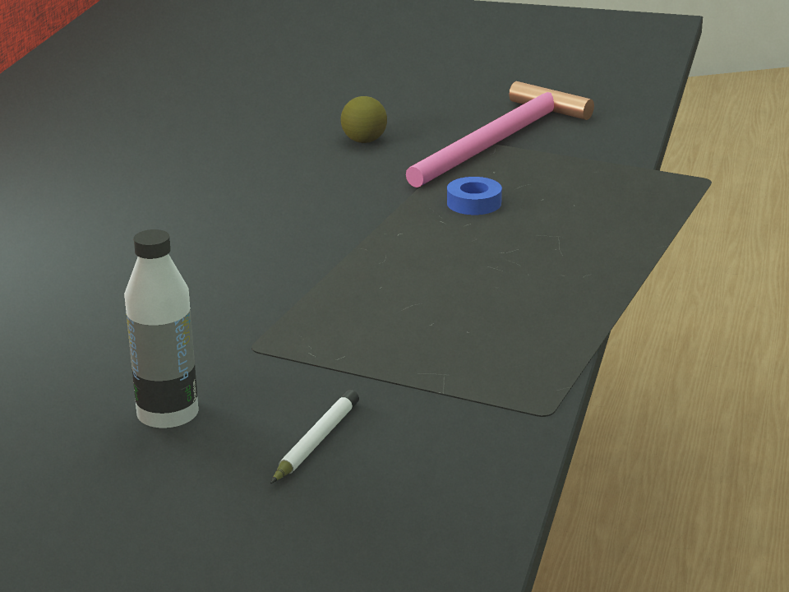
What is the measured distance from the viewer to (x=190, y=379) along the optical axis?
142.0 cm

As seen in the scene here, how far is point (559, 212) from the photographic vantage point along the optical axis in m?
1.802

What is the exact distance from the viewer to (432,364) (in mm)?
1513

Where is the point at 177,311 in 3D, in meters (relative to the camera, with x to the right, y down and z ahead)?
(-0.184, 0.013, 1.380)

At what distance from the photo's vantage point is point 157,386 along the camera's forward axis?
1406 mm

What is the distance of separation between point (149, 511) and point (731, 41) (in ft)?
10.635

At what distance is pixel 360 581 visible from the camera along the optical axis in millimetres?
1232

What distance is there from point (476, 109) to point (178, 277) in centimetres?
78.7

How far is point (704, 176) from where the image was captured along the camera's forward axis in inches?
145.93

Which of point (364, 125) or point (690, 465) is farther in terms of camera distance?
point (690, 465)

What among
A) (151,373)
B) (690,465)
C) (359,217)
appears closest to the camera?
(151,373)

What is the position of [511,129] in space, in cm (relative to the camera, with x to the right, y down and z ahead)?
(14.3, -20.3, 198.2)

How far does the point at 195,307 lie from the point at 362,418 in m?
0.269

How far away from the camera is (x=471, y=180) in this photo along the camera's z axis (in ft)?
6.022

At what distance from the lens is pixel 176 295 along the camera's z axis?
137.6cm

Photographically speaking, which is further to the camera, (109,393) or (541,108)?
(541,108)

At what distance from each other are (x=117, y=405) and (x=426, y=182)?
0.548 meters

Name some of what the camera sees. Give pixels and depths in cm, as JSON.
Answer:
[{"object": "bottle", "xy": [160, 335], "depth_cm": 138.2}, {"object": "marker", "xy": [316, 435], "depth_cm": 138.9}]
